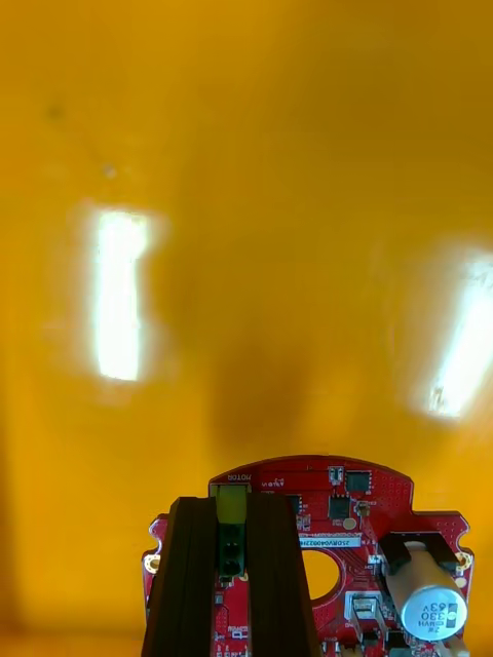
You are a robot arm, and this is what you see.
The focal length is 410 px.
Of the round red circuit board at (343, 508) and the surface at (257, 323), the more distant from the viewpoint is the surface at (257, 323).
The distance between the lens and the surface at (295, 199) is 0.120 m.
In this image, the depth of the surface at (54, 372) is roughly 0.142 m.
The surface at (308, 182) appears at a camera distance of 0.119 m.
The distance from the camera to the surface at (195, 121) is 0.111 m.
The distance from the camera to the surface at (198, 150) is 0.114 m.
